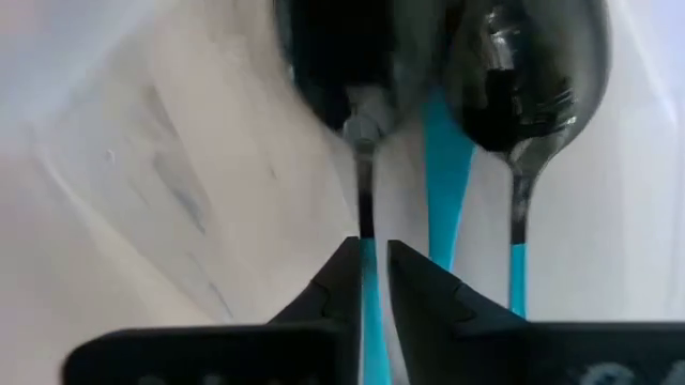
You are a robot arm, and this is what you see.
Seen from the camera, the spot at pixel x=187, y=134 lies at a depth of 0.11 metres.
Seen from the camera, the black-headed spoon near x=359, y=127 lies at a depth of 0.10 metres.
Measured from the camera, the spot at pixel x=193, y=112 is 0.11 metres away.
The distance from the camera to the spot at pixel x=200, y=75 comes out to 0.10 metres.
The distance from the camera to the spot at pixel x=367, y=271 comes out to 0.11 metres.
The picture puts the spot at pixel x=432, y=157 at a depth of 0.11 metres.
